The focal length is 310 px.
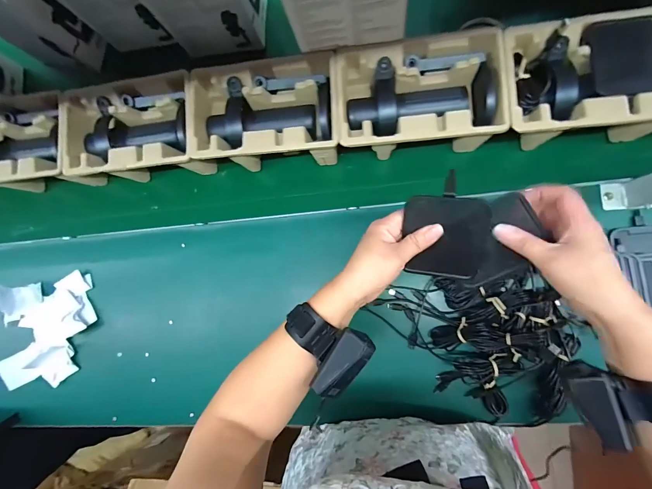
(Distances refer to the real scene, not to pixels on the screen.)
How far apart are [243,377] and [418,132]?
375 millimetres

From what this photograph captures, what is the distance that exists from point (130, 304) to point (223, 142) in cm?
35.7

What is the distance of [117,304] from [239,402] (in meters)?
0.416

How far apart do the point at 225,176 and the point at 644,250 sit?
676 millimetres

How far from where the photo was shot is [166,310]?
57.1 cm

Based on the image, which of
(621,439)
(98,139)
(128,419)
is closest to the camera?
(621,439)

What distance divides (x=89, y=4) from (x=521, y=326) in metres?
0.874

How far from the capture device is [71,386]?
58.3cm

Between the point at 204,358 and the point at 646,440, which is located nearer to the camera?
the point at 646,440

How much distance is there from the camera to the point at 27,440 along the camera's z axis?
634 mm

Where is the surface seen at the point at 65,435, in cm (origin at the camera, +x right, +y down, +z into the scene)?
(-60.8, 44.5, 72.6)

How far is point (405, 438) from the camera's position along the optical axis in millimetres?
359

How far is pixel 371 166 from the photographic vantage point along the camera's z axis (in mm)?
587

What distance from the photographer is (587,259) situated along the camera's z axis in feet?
0.848

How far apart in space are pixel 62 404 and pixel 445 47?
89.0cm

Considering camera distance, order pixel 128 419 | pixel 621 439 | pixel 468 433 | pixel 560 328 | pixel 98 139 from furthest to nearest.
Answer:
pixel 128 419, pixel 98 139, pixel 560 328, pixel 468 433, pixel 621 439

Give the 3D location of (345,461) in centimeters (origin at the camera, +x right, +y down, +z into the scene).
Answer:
(2.1, 24.0, 34.4)

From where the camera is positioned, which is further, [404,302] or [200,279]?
[200,279]

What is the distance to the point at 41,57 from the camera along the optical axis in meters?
0.649

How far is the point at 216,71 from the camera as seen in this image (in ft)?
1.535

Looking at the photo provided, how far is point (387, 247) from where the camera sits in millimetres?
307

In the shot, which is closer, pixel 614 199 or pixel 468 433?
pixel 468 433

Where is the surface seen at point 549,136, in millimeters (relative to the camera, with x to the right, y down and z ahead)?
(328, -159, 458)
